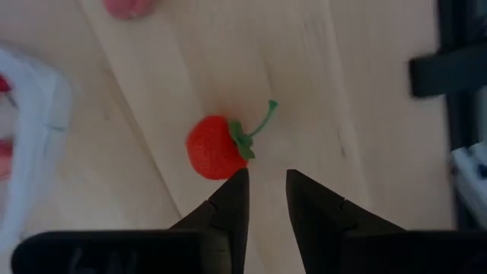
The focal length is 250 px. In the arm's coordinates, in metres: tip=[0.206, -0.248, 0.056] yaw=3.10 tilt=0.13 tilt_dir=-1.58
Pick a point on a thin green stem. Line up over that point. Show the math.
Thin green stem: at (266, 120)
Where the gripper would land: (260, 144)
Error right in the image ≈ 0.004 m
Error up in the image ≈ 0.017 m
Image right, in the arm's axes = (cos(yaw), sin(yaw)) = (cos(3.10), sin(3.10)) = (-0.999, 0.042)
Image up, in the arm's axes = (-sin(yaw), cos(yaw)) = (-0.042, -0.999)
Move = error right × image right + error up × image up = 0.004 × (-0.999, 0.042) + 0.017 × (-0.042, -0.999) = (-0.005, -0.017) m
New position = tip + move = (0.206, -0.248) + (-0.005, -0.017) = (0.201, -0.265) m
Distance to move = √((-0.005)² + (-0.017)²) = 0.018 m
Lined up before moving (within 0.02 m)? 0.018 < 0.02, so yes
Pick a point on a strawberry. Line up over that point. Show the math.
Strawberry: at (217, 147)
Where the gripper would land: (260, 144)
Error right in the image ≈ -0.027 m
Error up in the image ≈ 0.006 m
Image right, in the arm's axes = (cos(yaw), sin(yaw)) = (cos(3.10), sin(3.10)) = (-0.999, 0.042)
Image up, in the arm's axes = (-sin(yaw), cos(yaw)) = (-0.042, -0.999)
Move = error right × image right + error up × image up = -0.027 × (-0.999, 0.042) + 0.006 × (-0.042, -0.999) = (0.027, -0.007) m
New position = tip + move = (0.206, -0.248) + (0.027, -0.007) = (0.233, -0.255) m
Distance to move = √(0.027² + (-0.007)²) = 0.028 m
Lined up before moving (within 0.02 m)? 0.028 ≥ 0.02, so no
